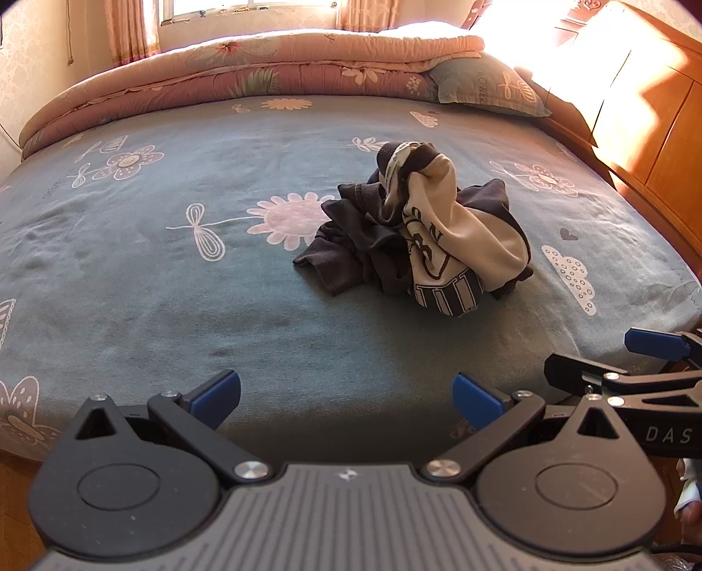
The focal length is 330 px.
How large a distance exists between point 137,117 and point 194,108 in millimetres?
222

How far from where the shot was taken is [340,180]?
490 mm

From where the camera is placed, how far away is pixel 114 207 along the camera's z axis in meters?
0.417

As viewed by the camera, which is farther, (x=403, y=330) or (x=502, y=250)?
(x=403, y=330)

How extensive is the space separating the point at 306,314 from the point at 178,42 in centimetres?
258.0

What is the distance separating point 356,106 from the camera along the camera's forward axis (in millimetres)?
802

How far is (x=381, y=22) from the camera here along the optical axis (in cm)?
175.1

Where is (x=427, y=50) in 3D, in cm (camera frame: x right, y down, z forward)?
(26.6, -82.0, 83.8)

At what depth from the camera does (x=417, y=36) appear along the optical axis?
0.822 metres

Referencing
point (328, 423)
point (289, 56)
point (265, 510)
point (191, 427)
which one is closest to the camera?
point (265, 510)

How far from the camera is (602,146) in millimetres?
668

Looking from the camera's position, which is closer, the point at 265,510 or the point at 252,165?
the point at 265,510

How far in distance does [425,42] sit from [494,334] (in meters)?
1.025

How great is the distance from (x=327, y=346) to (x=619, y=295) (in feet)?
1.410

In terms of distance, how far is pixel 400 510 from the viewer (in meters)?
0.050

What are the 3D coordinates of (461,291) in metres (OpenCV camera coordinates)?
(0.096, -0.004, 0.265)

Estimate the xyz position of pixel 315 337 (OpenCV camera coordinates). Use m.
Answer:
(-0.029, 0.037, 0.294)

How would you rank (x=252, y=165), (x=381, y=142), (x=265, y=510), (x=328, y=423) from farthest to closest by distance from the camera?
(x=381, y=142)
(x=252, y=165)
(x=328, y=423)
(x=265, y=510)

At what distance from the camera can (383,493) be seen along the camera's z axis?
0.054 m

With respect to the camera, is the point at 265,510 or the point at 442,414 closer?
the point at 265,510

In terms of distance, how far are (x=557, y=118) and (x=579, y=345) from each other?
952 millimetres

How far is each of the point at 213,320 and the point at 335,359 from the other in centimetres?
12.3

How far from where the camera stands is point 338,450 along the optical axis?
0.783 feet
